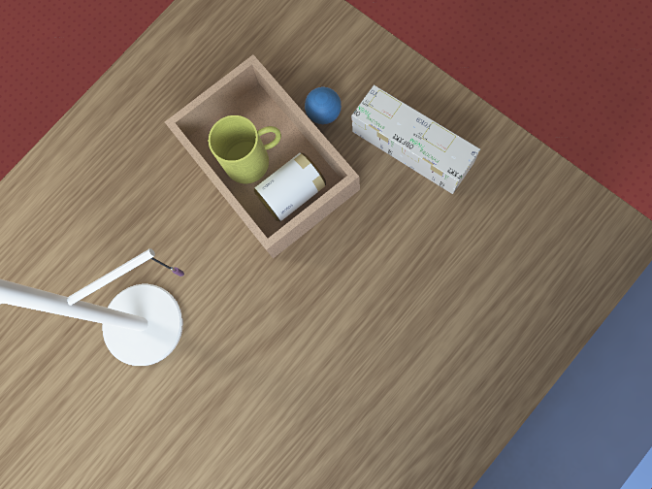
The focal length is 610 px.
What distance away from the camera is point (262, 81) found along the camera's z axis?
1127 millimetres

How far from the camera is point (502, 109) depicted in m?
2.012

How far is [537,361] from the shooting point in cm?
102.5

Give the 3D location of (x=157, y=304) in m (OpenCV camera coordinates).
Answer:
(-0.296, 0.105, 1.080)

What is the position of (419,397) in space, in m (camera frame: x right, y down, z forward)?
(0.156, 0.255, 1.027)

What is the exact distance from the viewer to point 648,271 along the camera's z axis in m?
1.015

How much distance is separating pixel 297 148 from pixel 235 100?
15.5 centimetres

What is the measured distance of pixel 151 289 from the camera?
1086 mm

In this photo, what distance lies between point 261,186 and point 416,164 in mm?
274

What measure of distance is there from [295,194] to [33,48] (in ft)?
5.373

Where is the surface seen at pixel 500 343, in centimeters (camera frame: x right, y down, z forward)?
(29.3, 16.7, 103.6)

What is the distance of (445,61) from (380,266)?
1.219 m

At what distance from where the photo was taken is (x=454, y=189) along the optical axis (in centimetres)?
107.0

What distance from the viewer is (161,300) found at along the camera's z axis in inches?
42.54

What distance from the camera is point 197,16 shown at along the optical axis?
1.212 metres

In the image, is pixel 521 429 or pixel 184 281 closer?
pixel 521 429

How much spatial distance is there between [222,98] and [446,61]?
1.163 metres

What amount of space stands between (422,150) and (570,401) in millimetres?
454

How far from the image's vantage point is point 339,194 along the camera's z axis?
104.6cm
